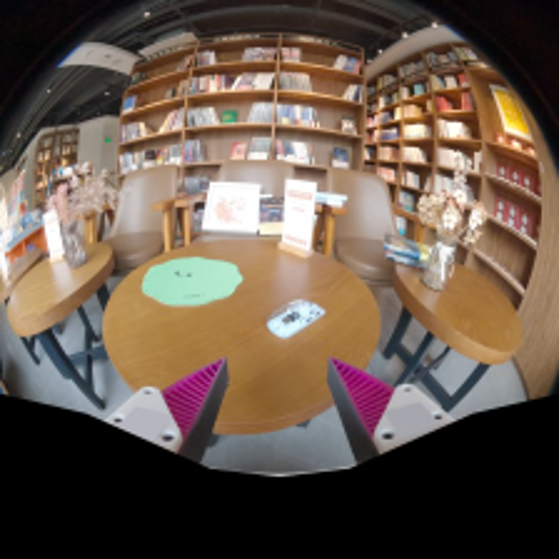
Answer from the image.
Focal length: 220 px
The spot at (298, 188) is 189 millimeters above the table.
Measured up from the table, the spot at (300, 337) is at 0 millimeters.
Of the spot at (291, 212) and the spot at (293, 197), the spot at (291, 212) is lower.
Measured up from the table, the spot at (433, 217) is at 198 millimeters.
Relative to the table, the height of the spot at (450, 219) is 213 millimeters.
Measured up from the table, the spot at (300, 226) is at 82 millimeters.
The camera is 253 millimeters above the table.
